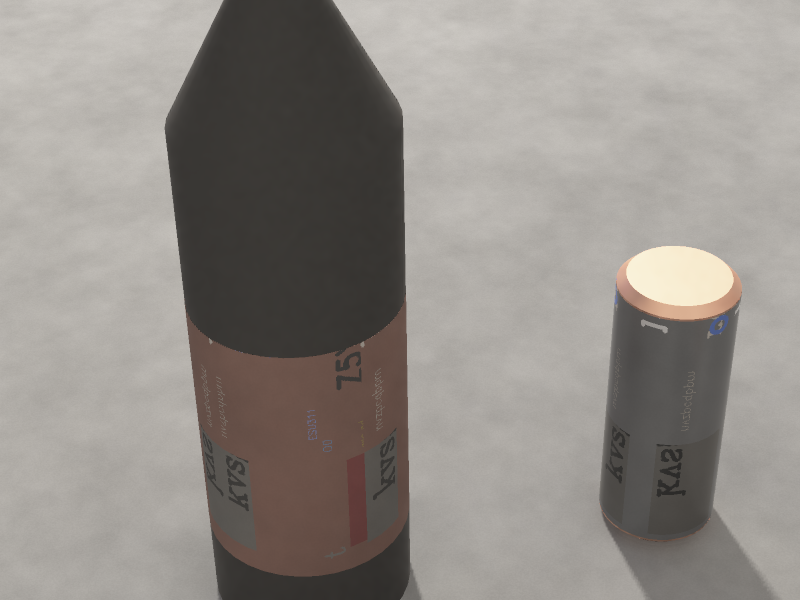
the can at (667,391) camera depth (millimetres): 673
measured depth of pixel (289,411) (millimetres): 607
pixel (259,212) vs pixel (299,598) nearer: pixel (259,212)
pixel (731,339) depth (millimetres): 670
